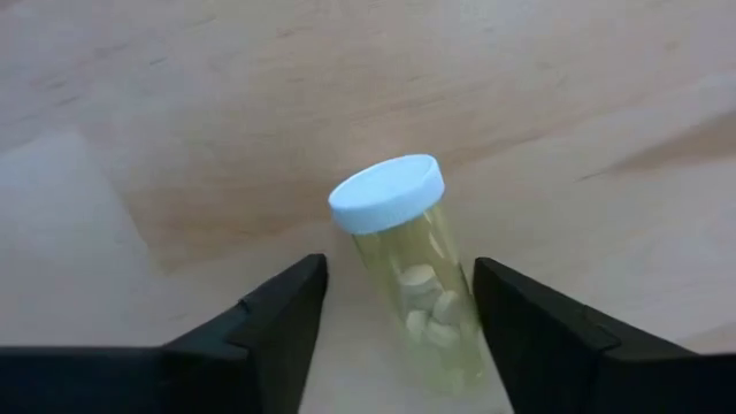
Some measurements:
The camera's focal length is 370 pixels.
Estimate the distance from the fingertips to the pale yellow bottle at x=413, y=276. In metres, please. around 0.016 m
